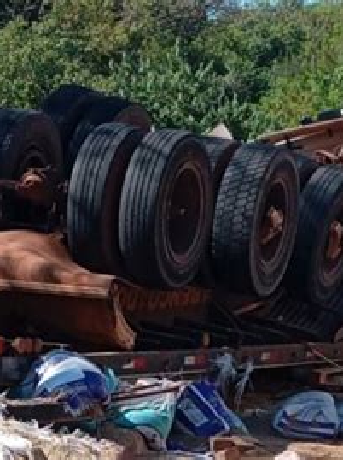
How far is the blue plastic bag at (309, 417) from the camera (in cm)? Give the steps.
Edge pixels: (272, 418), (339, 418)
True size ≈ 39.2 cm
Size in the image = 339 − 272 = 67 px
Focal length ≈ 1500 px
Distance = focal length × true size ÷ size in the image = 1500 × 39.2 ÷ 67 = 877.6 cm
